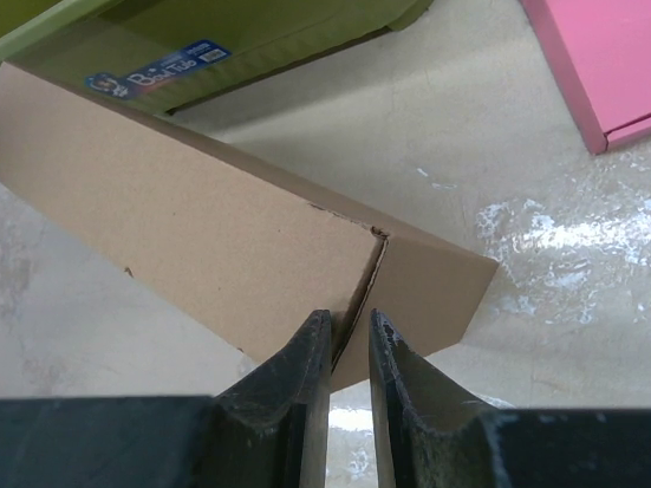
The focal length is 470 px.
Input: In this picture, how far from the camera is the spot at (220, 313)? Roughly is fine.
Output: 17 cm
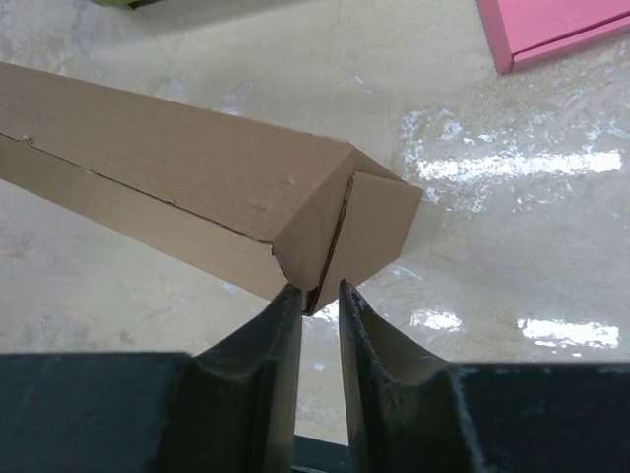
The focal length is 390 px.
Input: In this picture, how far from the camera is the spot at (528, 168)? Roughly is fine.
Output: 28 cm
